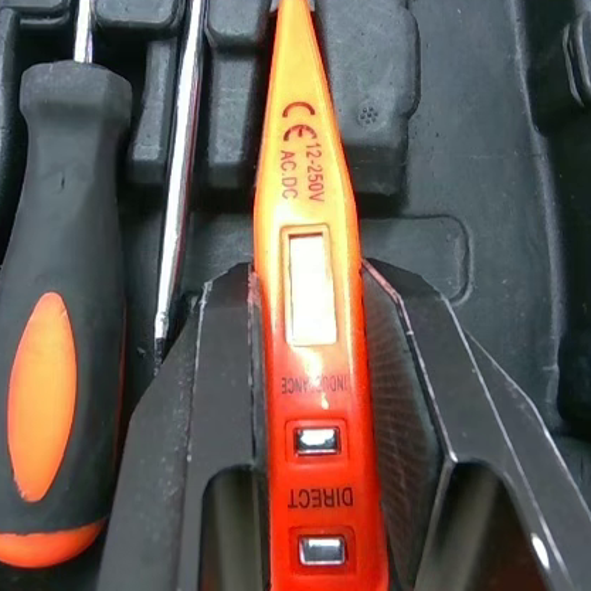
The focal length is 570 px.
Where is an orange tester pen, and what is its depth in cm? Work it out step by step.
Pixel: (299, 166)
Endpoints: (253, 265), (362, 260)
Apparent span = √((362 − 253)² + (265 − 260)²) = 109 px
True span ≈ 1.8 cm
Distance = focal length × true span / apparent span = 570 × 1.8 / 109 = 9.4 cm
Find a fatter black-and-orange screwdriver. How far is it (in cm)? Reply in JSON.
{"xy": [50, 377], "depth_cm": 9.3}
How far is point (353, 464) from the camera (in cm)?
7.9
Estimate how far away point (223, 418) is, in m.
0.060
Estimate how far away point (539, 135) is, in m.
0.125
